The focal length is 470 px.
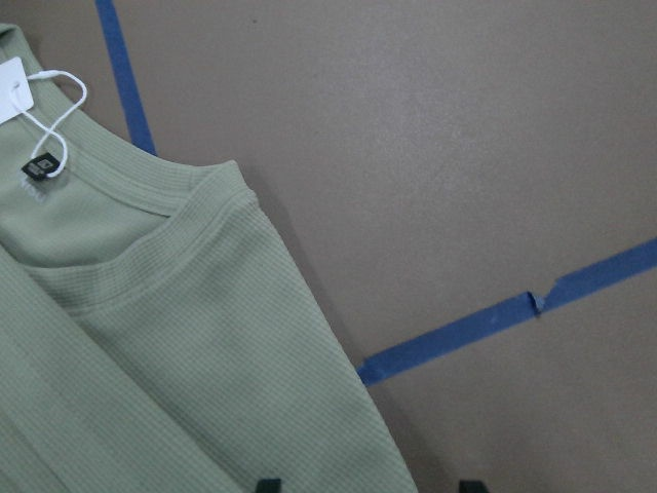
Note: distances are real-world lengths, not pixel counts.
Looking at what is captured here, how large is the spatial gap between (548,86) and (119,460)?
235 millimetres

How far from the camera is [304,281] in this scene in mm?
194

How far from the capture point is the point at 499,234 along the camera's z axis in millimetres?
190

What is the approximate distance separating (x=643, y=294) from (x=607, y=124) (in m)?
0.074

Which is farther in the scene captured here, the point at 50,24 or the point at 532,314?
the point at 50,24

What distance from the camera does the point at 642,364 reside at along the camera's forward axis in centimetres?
16.7

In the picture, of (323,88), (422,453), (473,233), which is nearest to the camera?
(422,453)

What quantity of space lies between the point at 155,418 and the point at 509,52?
0.220 meters

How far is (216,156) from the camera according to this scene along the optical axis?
22.2cm

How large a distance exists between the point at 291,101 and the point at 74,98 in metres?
0.116

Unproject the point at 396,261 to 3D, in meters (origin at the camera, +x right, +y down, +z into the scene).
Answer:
(0.027, 0.007, 0.192)

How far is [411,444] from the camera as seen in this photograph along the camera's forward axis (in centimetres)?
16.6

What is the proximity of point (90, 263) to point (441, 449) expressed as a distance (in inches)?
6.46

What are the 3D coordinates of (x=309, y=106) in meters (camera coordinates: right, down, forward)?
(-0.010, -0.066, 0.225)

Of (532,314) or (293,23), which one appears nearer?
(532,314)

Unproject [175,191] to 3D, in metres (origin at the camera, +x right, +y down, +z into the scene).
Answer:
(-0.071, -0.024, 0.216)

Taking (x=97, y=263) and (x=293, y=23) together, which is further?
(x=293, y=23)

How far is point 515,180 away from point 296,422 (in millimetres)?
131

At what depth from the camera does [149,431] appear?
0.591 ft

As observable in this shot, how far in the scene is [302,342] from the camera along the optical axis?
184 millimetres

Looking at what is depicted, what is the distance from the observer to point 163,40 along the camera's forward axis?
25.2 centimetres

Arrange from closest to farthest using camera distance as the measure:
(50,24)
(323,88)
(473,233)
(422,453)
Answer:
1. (422,453)
2. (473,233)
3. (323,88)
4. (50,24)

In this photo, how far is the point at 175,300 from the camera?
19.8 centimetres
